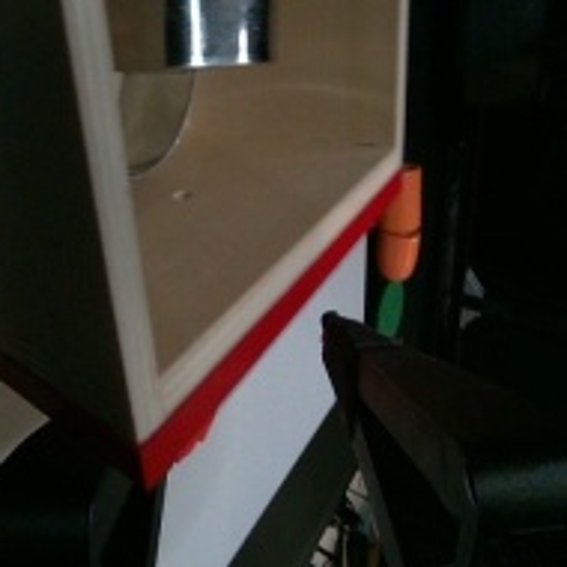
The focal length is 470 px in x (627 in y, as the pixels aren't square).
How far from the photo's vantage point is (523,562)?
0.210 feet

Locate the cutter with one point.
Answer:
(183, 22)

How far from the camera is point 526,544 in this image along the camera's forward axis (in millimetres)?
66

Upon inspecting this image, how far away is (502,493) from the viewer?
66 millimetres

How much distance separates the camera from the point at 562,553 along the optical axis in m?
0.07
